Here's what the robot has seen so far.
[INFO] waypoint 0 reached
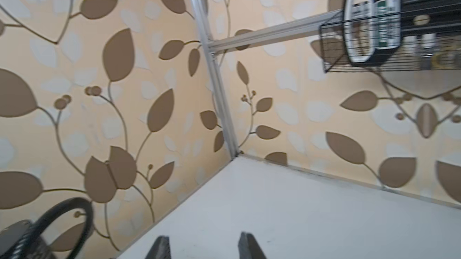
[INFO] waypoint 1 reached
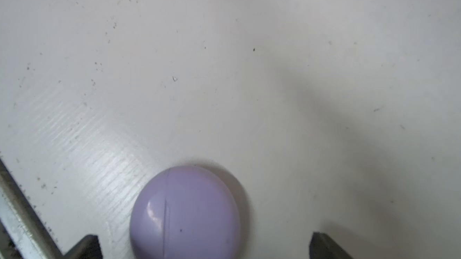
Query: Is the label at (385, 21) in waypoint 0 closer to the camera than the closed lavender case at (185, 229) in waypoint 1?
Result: no
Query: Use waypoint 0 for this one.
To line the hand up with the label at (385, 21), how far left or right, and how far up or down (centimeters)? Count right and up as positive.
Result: [28.6, 4.3]
